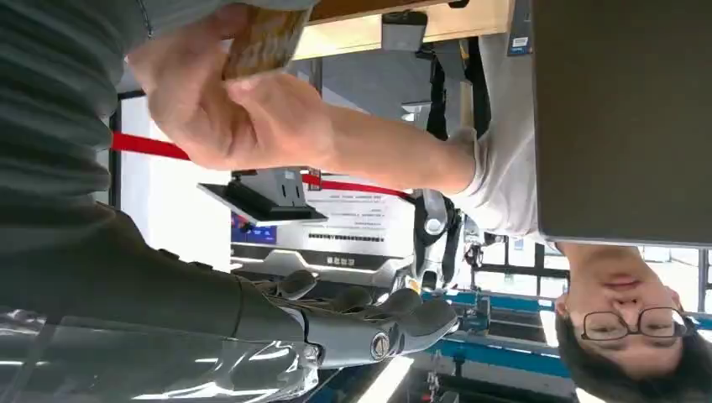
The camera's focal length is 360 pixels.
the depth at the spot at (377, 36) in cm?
45.5 centimeters

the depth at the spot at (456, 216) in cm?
201.4 centimeters

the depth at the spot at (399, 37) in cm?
41.6 centimeters

